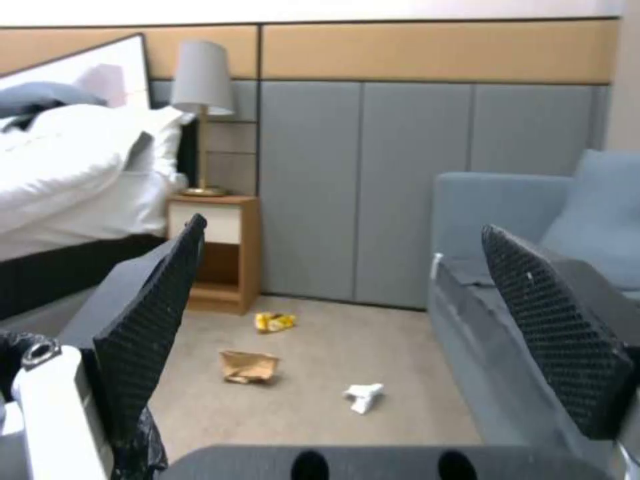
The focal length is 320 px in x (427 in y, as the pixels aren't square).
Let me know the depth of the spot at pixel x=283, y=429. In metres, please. 0.922 metres
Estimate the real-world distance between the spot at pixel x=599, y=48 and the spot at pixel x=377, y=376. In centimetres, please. 150.8 centimetres
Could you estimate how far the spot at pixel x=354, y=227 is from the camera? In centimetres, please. 176.9 centimetres
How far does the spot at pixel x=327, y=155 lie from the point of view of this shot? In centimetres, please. 173.7 centimetres
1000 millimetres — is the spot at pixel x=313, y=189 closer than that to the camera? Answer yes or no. no
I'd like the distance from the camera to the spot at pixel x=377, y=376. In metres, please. 1.185 metres
